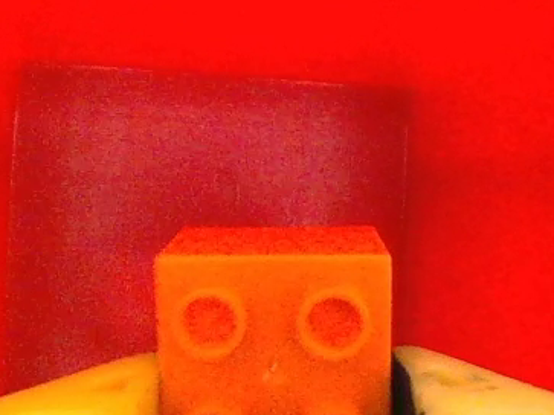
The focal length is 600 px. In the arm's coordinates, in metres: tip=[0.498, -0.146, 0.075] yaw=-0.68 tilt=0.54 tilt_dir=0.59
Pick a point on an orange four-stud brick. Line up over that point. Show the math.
Orange four-stud brick: at (275, 371)
Going straight down, the gripper lands at: (275, 380)
Offset right in the image ≈ -0.002 m
Offset up in the image ≈ 0.005 m
Image right, in the arm's axes = (cos(yaw), sin(yaw)) = (cos(-0.68), sin(-0.68)) = (0.778, -0.629)
Image up, in the arm's axes = (-sin(yaw), cos(yaw)) = (0.629, 0.778)
Move = offset right * image right + offset up * image up = -0.002 * (0.778, -0.629) + 0.005 * (0.629, 0.778) = (0.002, 0.005) m
Goal = tip + move = (0.498, -0.146) + (0.002, 0.005) = (0.500, -0.141) m
Distance to move = sqrt(0.002^2 + 0.005^2) = 0.005 m
Lined up before the move (within 0.02 m)? 0.005 < 0.02, so yes
